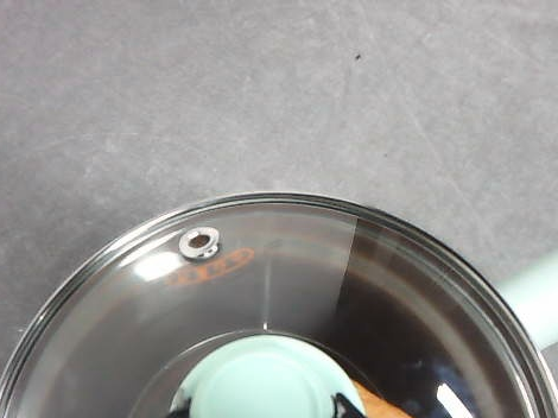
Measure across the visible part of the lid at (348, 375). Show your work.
Real size: about 15.8 cm
Endpoints: (2, 375), (549, 375)
Size in the image = 549 - 2 = 547 px
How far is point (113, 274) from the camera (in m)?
0.173
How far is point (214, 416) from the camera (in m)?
0.110
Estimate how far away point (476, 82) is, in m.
0.391
